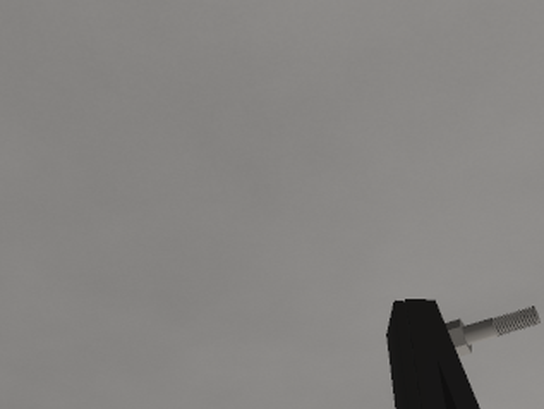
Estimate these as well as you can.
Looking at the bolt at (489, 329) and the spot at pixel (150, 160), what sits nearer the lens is the spot at pixel (150, 160).
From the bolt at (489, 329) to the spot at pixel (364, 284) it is 3.4 cm.
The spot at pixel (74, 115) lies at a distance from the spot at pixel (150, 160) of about 1.9 cm.
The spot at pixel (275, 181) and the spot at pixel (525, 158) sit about 5.3 cm from each other.
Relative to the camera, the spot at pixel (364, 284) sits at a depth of 22.8 cm.
